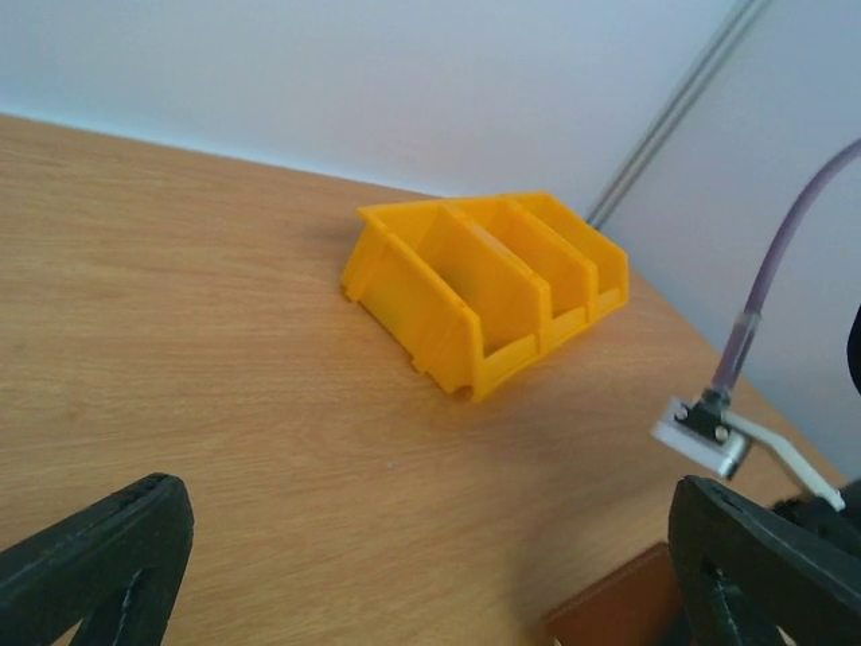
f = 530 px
remaining stroke from the fingertips to the yellow bin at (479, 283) (cm): 39.7
lateral move to align with the yellow bin (cm): 4.4 right
